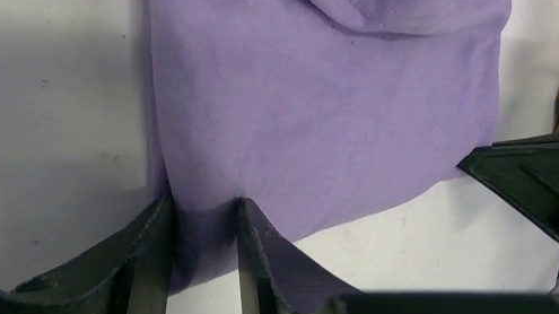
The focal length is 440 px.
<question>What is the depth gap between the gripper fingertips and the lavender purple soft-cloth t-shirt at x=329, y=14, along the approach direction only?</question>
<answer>Something like 7.4 cm.</answer>
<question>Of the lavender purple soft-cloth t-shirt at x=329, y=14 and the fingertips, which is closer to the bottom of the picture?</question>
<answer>The fingertips are closer to the bottom edge than the lavender purple soft-cloth t-shirt at x=329, y=14.</answer>
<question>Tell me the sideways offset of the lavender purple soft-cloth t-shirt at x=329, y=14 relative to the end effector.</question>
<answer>Roughly 4.7 cm to the right.</answer>
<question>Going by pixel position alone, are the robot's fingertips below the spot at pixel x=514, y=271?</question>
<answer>No.</answer>
